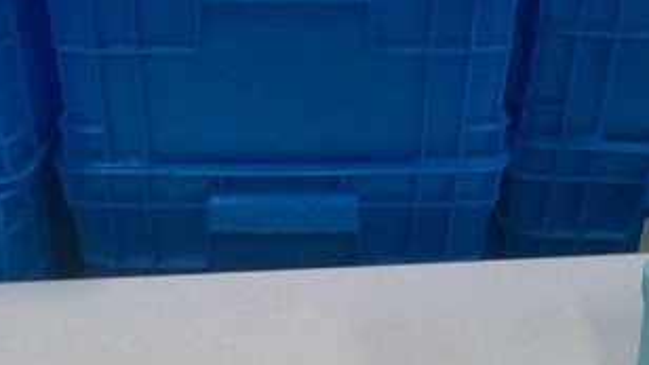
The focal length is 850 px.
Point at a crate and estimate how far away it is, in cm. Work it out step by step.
Pixel: (338, 30)
Opposite edges: (51, 10), (513, 10)
Size in pixels = 513 - 51 = 462 px
Actual size ~ 28.6 cm
Distance from the camera = focal length * actual size / size in pixels = 850 * 28.6 / 462 = 52.6 cm
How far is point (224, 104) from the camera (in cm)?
55.3
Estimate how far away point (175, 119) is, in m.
0.558
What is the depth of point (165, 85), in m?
0.545
